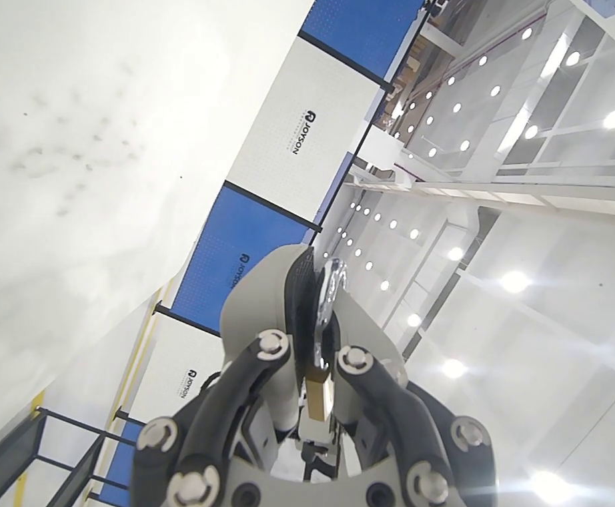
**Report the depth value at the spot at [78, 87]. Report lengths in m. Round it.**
0.15 m

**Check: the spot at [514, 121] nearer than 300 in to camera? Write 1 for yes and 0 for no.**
1

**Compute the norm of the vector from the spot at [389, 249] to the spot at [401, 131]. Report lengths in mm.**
2938 mm

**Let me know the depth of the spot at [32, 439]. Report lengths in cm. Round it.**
172 cm

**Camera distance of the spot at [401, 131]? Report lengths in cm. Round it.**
792 cm

